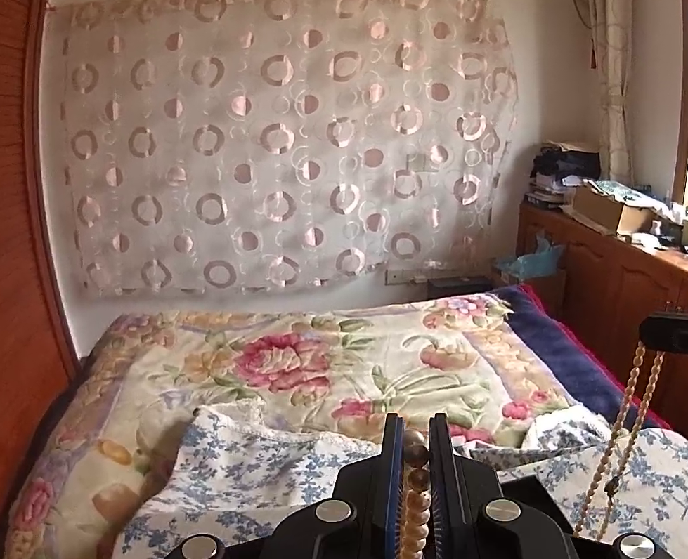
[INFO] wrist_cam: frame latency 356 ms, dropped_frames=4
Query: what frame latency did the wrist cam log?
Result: 356 ms
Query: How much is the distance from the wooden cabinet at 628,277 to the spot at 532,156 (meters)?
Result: 0.9 meters or so.
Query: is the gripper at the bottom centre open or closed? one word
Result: closed
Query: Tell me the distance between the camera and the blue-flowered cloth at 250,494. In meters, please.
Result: Approximately 0.7 meters.
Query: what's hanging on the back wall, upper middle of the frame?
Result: sheer curtain with circle pattern
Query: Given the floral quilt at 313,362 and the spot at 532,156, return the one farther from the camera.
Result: The spot at 532,156 is further away.
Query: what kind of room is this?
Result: a bedroom
